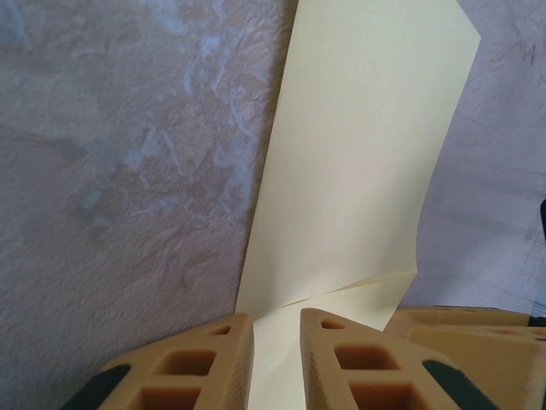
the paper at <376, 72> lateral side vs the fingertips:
right
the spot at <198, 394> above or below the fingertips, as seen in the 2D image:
below
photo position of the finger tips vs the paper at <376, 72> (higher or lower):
lower
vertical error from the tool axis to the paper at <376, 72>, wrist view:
0.063 metres up
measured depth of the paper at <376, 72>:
0.102 metres
